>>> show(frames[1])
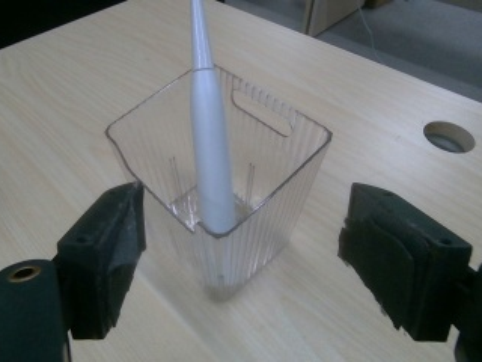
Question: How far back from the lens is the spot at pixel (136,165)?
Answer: Roughly 23.1 centimeters

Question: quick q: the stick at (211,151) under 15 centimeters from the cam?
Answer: Nope

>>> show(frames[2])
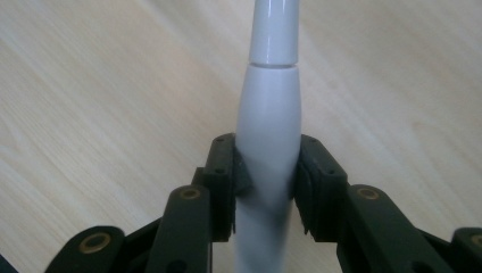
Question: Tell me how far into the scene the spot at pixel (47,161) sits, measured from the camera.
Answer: Roughly 16.7 centimeters

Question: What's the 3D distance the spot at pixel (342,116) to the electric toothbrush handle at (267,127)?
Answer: Roughly 9.0 centimeters

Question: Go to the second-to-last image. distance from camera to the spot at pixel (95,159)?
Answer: Roughly 32.2 centimeters

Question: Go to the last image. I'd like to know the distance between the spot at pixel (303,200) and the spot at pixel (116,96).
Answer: Roughly 13.7 centimeters

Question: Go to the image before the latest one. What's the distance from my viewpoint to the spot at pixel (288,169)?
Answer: Roughly 22.8 centimeters

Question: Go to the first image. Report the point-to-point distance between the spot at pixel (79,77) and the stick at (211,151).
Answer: Roughly 30.2 centimeters

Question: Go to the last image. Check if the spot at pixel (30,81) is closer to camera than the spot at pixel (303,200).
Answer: Nope

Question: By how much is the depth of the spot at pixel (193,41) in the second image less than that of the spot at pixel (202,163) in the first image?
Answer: 5.9 centimeters

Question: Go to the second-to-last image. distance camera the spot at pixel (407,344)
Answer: Roughly 22.7 centimeters

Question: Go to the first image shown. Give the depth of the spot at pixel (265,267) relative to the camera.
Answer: Roughly 25.7 centimeters

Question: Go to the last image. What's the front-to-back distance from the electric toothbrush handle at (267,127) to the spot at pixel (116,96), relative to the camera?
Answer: Roughly 7.9 centimeters

